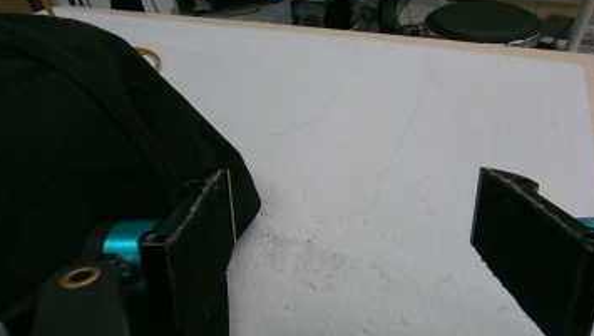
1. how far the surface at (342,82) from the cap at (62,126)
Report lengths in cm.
26.1
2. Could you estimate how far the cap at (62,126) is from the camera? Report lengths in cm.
13.0
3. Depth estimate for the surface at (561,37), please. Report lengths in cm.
144.3
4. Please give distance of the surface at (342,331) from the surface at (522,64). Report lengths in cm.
31.9
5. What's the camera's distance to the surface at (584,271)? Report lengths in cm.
6.6
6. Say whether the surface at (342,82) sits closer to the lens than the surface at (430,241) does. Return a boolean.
false
